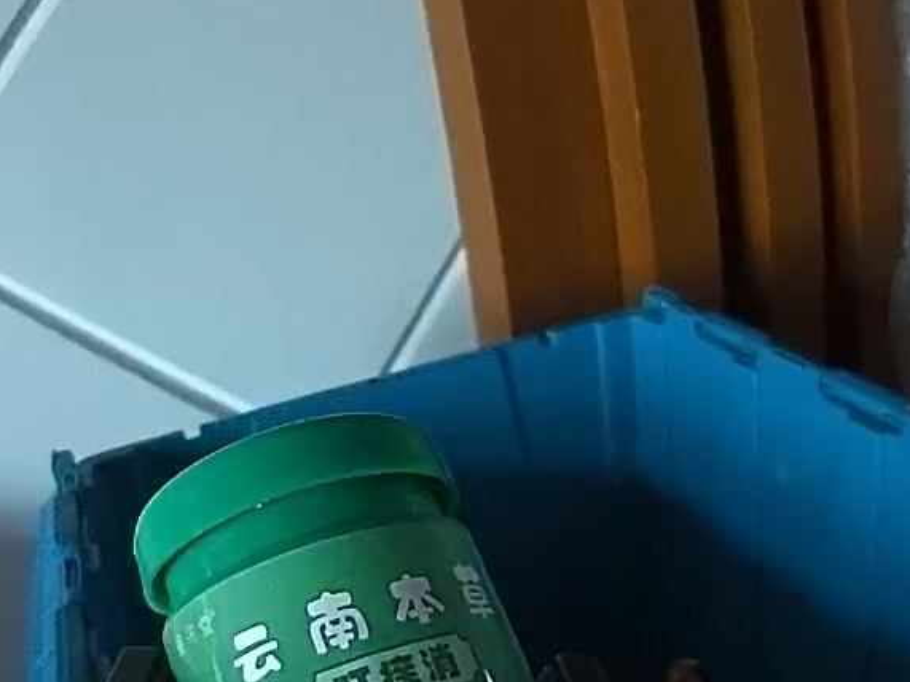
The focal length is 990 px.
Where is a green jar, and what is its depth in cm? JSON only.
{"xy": [349, 665], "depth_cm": 9.7}
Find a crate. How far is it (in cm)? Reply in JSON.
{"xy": [668, 485], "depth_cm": 62.4}
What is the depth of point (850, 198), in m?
0.873
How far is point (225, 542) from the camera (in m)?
0.104
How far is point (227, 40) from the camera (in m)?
0.726
